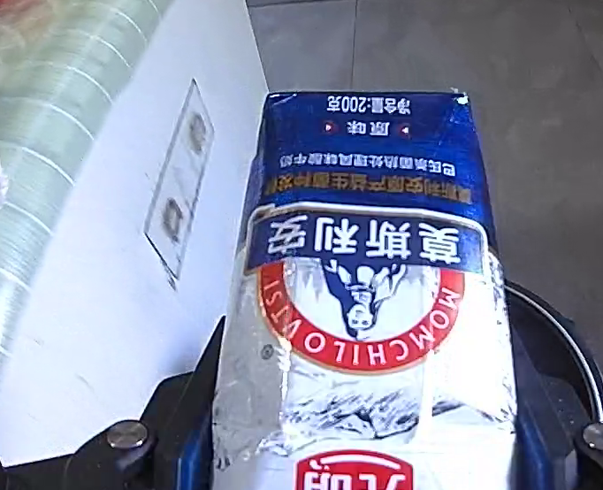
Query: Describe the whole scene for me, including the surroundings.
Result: A blue and white Momchilovtsi drink carton sits between the black gripper jaws, with its Chinese print upside down. To the left is a white vertical surface with a socket-like plate, topped by a green checked covering. The floor behind is grey tile, and a black object with a curved rim is partly visible at the right.
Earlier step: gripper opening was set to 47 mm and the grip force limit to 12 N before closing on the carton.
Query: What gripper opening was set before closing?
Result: 47 mm
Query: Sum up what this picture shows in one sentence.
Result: A gripper's view of a blue and white drink carton between its jaws, above a grey tiled floor and beside a white vertical surface.
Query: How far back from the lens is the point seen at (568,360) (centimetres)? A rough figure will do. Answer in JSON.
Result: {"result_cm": 34}
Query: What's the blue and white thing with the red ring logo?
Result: a Momchilovtsi yogurt drink carton
